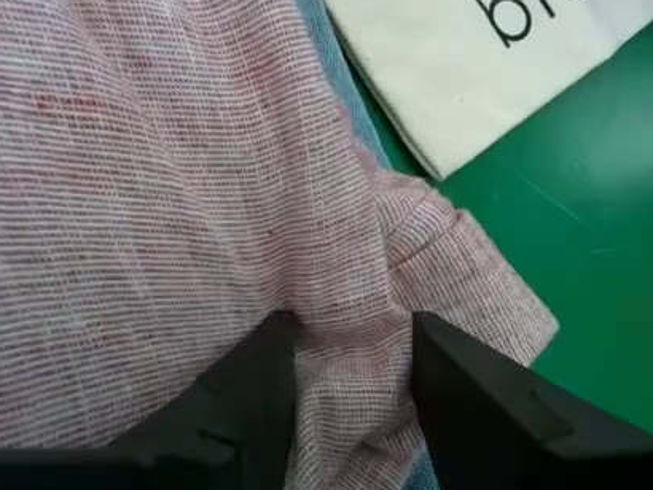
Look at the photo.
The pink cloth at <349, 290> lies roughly 1.1 centimetres from the fingertips.
